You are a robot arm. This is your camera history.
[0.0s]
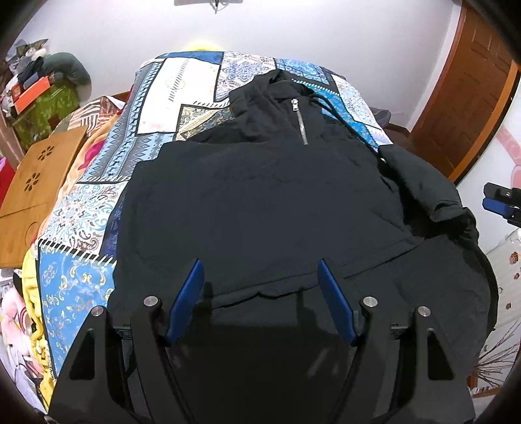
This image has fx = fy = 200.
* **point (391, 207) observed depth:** 253 mm
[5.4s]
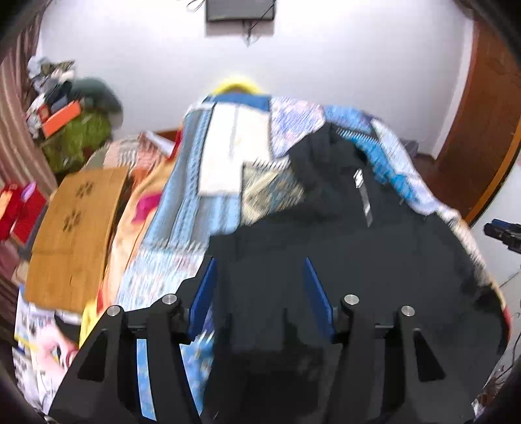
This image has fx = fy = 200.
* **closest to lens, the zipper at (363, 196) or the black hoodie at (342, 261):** the black hoodie
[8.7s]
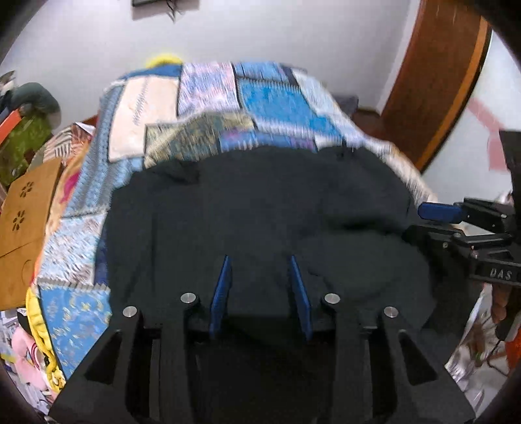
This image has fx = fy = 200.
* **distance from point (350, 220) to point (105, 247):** 309 mm
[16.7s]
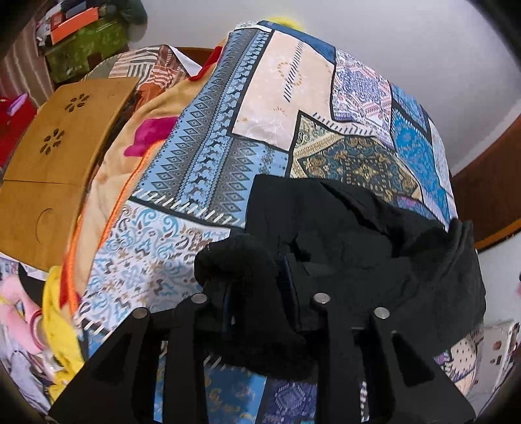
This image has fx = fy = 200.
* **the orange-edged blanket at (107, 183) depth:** 222 mm
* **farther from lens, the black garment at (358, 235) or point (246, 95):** point (246, 95)
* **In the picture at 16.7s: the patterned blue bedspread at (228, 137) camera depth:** 260 mm
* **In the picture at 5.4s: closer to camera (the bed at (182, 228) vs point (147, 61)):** the bed at (182, 228)
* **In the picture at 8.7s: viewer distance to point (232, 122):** 346 mm
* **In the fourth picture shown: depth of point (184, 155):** 236 mm
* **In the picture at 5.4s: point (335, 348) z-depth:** 178 mm
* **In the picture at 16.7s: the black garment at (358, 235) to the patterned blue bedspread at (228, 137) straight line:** 206 mm
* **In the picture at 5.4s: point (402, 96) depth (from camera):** 1118 mm
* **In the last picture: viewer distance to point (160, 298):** 141 mm
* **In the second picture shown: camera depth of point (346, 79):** 1077 mm
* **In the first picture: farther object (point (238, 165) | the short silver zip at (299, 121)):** the short silver zip at (299, 121)
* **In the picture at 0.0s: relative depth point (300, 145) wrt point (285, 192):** 47 mm
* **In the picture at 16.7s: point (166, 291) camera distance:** 146 mm
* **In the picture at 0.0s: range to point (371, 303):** 69 mm
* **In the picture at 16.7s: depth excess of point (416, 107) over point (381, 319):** 357 mm
